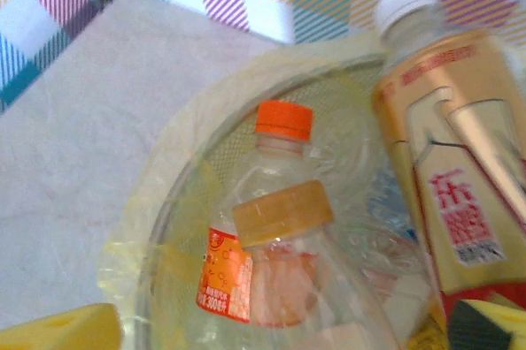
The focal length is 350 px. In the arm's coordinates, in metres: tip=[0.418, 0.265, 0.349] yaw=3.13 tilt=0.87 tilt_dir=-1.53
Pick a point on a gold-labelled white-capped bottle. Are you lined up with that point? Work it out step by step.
Gold-labelled white-capped bottle: at (452, 171)
Going straight down, the gripper lands at: (304, 337)
Offset right in the image ≈ 0.065 m
Offset up in the image ≈ 0.056 m
Image right, in the arm's axes = (cos(yaw), sin(yaw)) = (cos(3.13), sin(3.13)) = (-1.000, 0.012)
Image up, in the arm's axes = (-sin(yaw), cos(yaw)) = (-0.012, -1.000)
Move = offset right × image right + offset up × image up = 0.065 × (-1.000, 0.012) + 0.056 × (-0.012, -1.000) = (-0.066, -0.055) m
Goal = tip + move = (0.418, 0.265) + (-0.066, -0.055) = (0.352, 0.210) m
Distance to move = √((-0.066)² + (-0.055)²) = 0.086 m
Lined up (within 0.02 m)? 0.086 ≥ 0.02, so no
